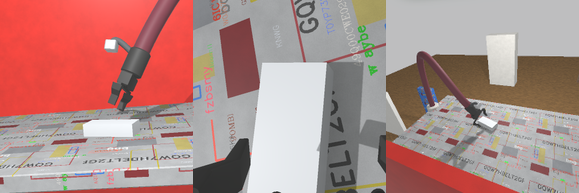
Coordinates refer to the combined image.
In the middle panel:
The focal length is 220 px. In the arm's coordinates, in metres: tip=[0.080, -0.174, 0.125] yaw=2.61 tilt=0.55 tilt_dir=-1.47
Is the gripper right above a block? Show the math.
Block: pixel (291, 128)
Spot straight below the gripper: (332, 145)
Offset right in the picture ≈ -0.024 m
Offset up in the picture ≈ 0.013 m
Picture right, in the arm's axes = (cos(yaw), sin(yaw)) = (cos(2.61), sin(2.61)) = (-0.862, 0.507)
Picture up, in the arm's axes = (-sin(yaw), cos(yaw)) = (-0.507, -0.862)
Move = offset right × picture right + offset up × picture up = -0.024 × (-0.862, 0.507) + 0.013 × (-0.507, -0.862) = (0.014, -0.023) m
Goal = tip + move = (0.080, -0.174) + (0.014, -0.023) = (0.094, -0.197) m
Distance to move = √(0.014² + (-0.023)²) = 0.027 m
Lined up (within 0.02 m)? 0.027 ≥ 0.02, so no
